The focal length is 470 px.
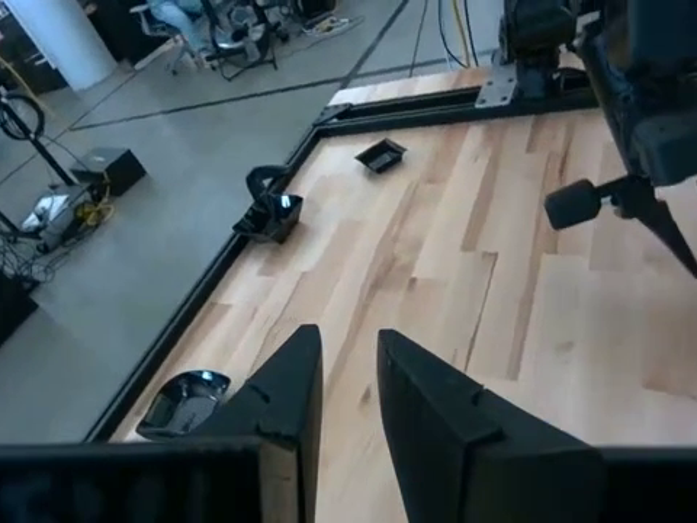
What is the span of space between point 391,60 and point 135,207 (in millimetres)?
1967

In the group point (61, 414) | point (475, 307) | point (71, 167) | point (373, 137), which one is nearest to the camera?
point (475, 307)

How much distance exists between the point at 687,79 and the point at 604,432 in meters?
0.261

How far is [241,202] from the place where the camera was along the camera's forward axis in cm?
254.6

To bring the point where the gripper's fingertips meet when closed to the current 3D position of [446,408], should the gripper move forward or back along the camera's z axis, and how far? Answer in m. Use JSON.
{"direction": "back", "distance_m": 0.040}

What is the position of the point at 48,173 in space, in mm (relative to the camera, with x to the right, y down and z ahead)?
(-2343, -688, 3472)

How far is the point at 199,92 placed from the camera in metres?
4.145

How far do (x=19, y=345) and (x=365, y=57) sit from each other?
2.839m

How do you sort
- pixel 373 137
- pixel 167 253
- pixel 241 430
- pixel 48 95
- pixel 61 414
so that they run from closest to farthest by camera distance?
pixel 241 430
pixel 373 137
pixel 61 414
pixel 167 253
pixel 48 95

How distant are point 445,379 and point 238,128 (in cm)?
343.8

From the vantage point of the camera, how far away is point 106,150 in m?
3.303

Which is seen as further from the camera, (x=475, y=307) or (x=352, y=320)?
(x=352, y=320)

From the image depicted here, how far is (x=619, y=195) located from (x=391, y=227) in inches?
11.03

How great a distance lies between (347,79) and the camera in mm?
3223

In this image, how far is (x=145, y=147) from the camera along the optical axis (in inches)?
143.28

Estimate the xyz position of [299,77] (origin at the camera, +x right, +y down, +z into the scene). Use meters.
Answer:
(-0.375, -1.390, 3.545)

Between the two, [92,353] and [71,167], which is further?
[71,167]

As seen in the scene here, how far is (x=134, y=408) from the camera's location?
1.725ft

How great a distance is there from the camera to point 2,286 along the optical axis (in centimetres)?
228.1

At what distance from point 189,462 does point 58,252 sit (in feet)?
11.141

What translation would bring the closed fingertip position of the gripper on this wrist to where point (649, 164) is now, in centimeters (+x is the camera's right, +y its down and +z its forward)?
(20.1, -8.5, 22.2)

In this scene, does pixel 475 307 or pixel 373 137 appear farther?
pixel 373 137

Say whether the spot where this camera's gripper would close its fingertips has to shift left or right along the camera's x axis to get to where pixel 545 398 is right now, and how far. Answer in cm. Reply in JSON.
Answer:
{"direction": "right", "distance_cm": 15.8}

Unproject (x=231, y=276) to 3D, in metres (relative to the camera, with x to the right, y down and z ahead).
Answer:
(-0.165, 0.021, 0.650)

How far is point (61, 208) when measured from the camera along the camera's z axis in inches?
116.86

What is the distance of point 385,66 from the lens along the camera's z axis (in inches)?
124.82

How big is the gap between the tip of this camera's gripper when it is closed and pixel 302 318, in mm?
444
